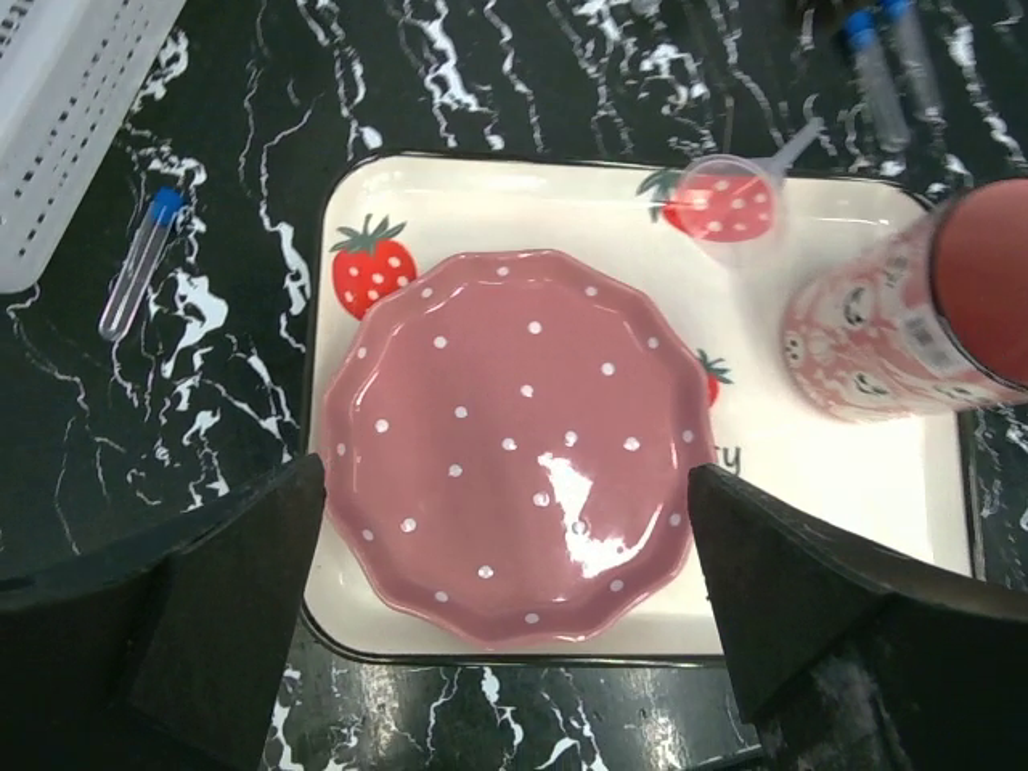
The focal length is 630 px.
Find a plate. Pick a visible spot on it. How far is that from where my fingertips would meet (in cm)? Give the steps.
Where the fingertips would meet: pixel (508, 472), depth ≈ 14.9 cm
Plate: pixel (516, 432), depth ≈ 32.1 cm
Forward = object depth - fingertip depth = 32.1 - 14.9 = 17.2 cm
Right of the fingertips ≈ 0.2 cm
Down from the fingertips ≈ 0.2 cm
Distance = sqrt(forward^2 + right^2 + down^2) = sqrt(17.2^2 + 0.2^2 + 0.2^2) = 17.2 cm
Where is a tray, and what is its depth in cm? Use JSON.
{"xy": [884, 481], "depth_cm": 33.8}
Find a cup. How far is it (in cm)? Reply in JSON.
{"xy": [908, 330], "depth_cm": 24.4}
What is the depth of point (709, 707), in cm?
31.9
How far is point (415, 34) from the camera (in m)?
0.365
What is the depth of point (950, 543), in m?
0.329
